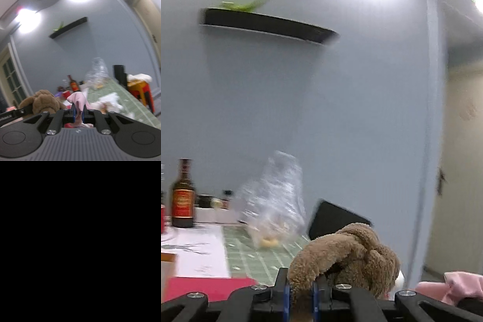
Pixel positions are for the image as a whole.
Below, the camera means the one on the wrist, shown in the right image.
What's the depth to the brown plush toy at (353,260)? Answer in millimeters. Around 143 millimeters.
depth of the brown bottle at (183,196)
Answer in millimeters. Around 928 millimeters.
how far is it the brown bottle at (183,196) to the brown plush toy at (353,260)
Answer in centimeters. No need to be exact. Around 93 centimeters.
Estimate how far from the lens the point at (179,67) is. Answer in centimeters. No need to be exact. Around 106 centimeters.
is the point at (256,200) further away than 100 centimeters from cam No.
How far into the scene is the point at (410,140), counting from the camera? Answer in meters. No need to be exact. Around 1.52 meters.
